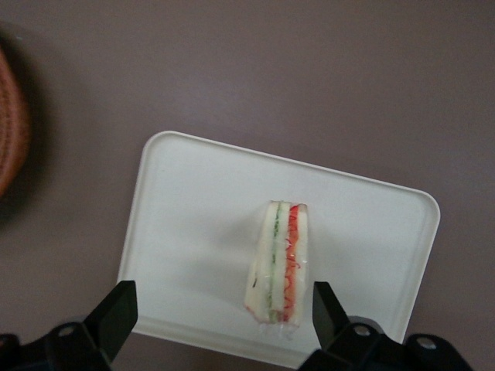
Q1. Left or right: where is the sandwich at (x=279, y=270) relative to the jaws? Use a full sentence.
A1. The lateral correction needed for the sandwich at (x=279, y=270) is to the right.

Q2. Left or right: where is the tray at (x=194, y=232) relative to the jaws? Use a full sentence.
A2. The lateral correction needed for the tray at (x=194, y=232) is to the left.

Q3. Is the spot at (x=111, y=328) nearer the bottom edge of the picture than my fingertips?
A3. Yes.

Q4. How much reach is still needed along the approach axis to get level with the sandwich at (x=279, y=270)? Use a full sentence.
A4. Only counting the approach direction, the sandwich at (x=279, y=270) is forward of the fingertip plane by 16.0 centimeters.

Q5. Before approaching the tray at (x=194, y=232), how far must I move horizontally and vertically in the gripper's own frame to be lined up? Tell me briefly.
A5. You'd move 5.7 centimeters left and 3.8 centimeters down.

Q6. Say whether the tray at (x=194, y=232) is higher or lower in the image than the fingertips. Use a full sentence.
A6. The tray at (x=194, y=232) is higher in the image.

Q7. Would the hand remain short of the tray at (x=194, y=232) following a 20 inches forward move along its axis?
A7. no

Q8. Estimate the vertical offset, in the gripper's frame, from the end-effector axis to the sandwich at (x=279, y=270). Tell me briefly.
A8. Move 6.5 centimeters down.

